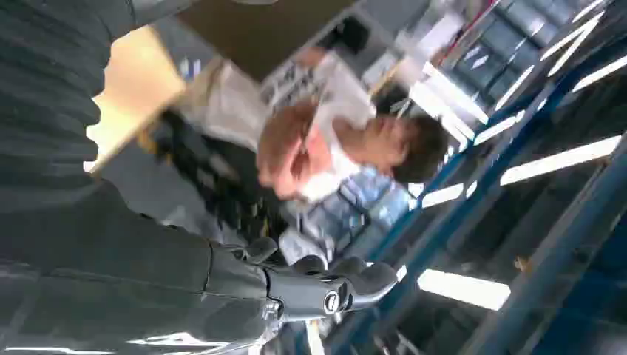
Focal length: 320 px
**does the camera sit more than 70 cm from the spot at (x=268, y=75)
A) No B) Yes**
A) No

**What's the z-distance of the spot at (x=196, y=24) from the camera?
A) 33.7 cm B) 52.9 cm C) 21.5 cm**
A) 33.7 cm

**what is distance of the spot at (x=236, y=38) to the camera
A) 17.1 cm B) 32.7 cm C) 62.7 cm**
B) 32.7 cm

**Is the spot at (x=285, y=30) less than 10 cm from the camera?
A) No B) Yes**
A) No

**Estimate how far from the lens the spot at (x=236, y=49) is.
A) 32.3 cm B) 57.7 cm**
A) 32.3 cm

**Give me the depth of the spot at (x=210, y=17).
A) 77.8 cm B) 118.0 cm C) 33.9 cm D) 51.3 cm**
C) 33.9 cm

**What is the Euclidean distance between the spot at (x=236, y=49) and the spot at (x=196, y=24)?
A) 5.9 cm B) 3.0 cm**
A) 5.9 cm

